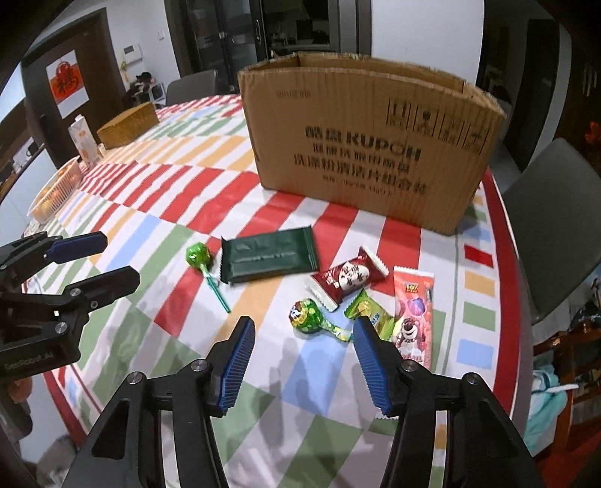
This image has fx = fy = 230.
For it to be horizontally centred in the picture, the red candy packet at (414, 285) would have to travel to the left.
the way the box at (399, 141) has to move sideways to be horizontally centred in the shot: left.
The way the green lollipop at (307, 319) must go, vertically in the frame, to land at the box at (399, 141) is up.
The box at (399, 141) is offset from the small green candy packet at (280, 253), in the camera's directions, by 0.096 m right, 0.088 m up and 0.051 m back.
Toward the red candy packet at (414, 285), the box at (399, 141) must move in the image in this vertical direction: down.
